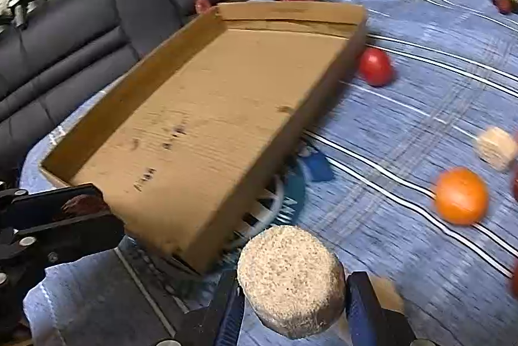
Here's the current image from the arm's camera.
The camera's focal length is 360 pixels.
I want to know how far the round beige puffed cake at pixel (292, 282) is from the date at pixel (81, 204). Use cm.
12.3 centimetres.
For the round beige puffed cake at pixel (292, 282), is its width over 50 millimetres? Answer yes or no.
No.
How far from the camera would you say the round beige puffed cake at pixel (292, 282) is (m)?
0.104 metres.
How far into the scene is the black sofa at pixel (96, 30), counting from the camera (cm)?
99.3 centimetres.
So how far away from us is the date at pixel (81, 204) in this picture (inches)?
6.3 inches.
